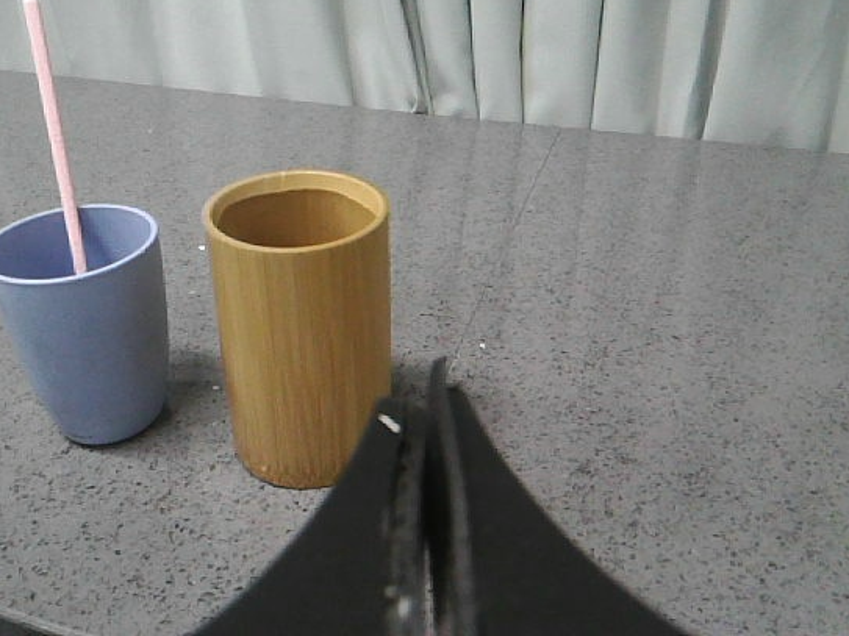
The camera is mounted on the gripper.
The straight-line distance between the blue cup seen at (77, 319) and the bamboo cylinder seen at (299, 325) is 0.104 m.
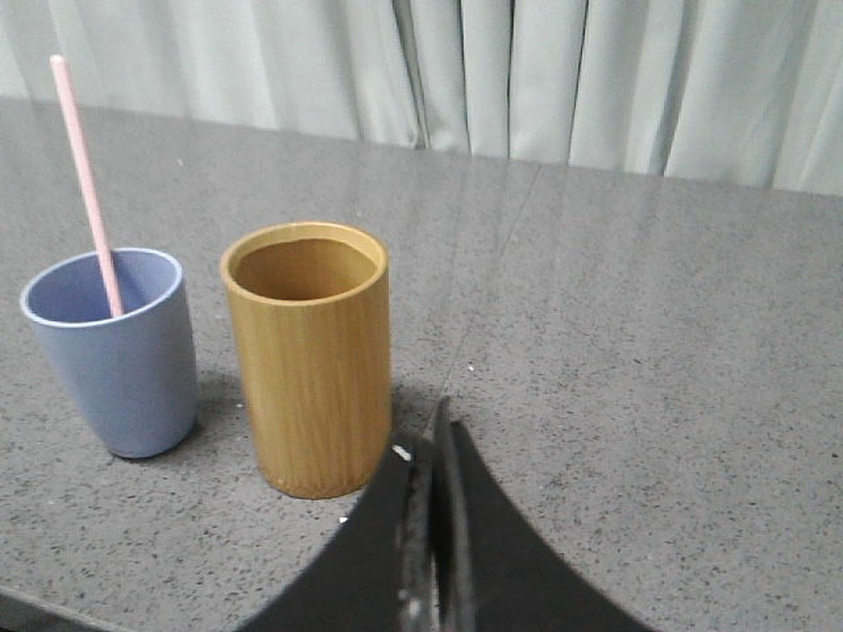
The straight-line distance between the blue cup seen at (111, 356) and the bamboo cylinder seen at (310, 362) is 0.105 m.
